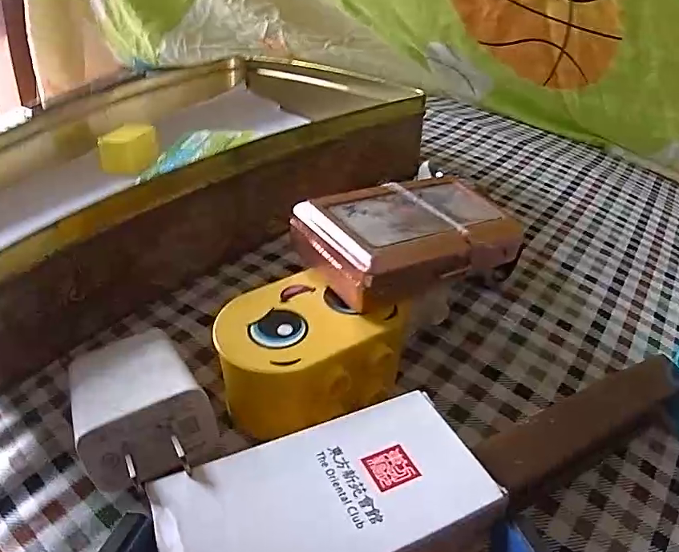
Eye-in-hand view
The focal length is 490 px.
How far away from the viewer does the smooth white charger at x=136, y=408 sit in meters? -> 0.113 metres.
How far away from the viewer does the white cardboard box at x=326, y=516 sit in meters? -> 0.094 metres.
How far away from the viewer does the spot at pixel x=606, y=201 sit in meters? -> 0.306 metres.
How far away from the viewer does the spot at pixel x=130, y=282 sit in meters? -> 0.183 metres.
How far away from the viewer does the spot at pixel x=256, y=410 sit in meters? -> 0.134 metres.
